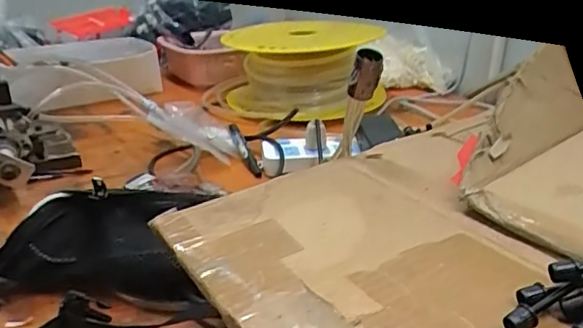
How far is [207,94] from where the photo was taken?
105.6 cm

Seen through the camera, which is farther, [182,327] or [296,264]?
[182,327]

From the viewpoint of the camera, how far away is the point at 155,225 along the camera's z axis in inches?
14.36

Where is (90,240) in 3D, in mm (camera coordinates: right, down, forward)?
(-180, 68, 486)

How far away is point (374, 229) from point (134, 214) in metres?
0.26

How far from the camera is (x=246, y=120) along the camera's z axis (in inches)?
36.99

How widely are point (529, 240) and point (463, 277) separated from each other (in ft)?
0.18

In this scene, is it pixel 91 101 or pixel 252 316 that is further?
pixel 91 101

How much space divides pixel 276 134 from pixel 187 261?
491mm

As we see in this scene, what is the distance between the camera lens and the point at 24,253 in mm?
489

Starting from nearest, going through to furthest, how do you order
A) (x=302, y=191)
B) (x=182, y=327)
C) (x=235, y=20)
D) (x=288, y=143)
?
(x=302, y=191) < (x=182, y=327) < (x=288, y=143) < (x=235, y=20)

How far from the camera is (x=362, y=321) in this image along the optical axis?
256 mm

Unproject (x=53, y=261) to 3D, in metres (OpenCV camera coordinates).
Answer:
(-0.216, 0.089, 0.492)

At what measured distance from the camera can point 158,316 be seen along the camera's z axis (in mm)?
475

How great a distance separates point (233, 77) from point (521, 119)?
84.6 cm

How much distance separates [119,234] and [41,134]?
45.2 centimetres

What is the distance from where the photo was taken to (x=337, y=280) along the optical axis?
28.8 centimetres

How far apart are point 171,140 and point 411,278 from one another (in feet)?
2.09

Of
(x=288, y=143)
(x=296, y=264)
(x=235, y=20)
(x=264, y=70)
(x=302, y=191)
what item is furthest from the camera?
(x=235, y=20)

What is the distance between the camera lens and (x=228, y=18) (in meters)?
1.24

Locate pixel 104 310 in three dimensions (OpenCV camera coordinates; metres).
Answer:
(-0.159, 0.124, 0.461)

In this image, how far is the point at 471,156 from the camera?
14.25 inches

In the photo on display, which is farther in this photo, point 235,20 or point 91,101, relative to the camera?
point 235,20
